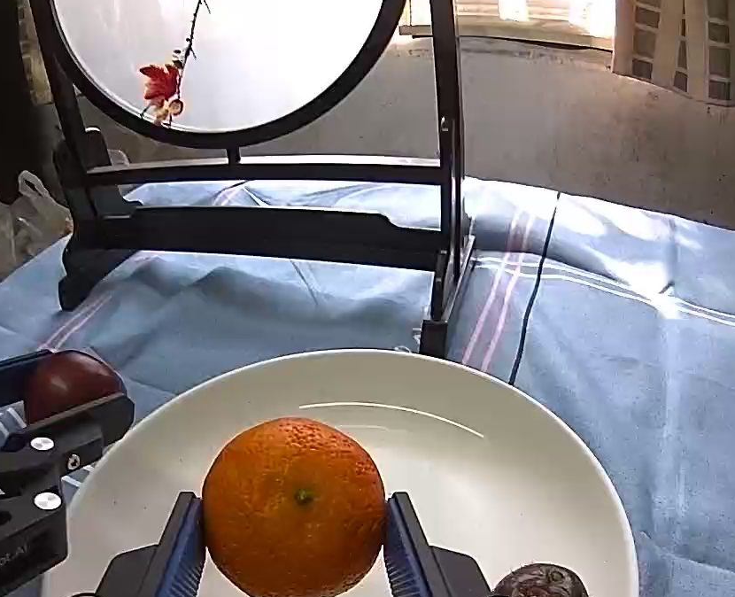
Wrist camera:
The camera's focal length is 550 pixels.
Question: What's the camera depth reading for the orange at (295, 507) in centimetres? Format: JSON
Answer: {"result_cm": 10.4}

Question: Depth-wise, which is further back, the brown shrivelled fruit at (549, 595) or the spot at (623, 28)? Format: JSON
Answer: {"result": "spot at (623, 28)"}

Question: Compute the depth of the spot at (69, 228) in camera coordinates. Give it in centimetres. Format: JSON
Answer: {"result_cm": 114.9}

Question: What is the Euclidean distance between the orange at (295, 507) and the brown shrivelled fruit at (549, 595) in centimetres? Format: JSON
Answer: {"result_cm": 13.5}

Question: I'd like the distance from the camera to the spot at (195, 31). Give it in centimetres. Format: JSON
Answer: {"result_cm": 36.1}

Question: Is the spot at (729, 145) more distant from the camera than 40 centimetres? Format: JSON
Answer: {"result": true}

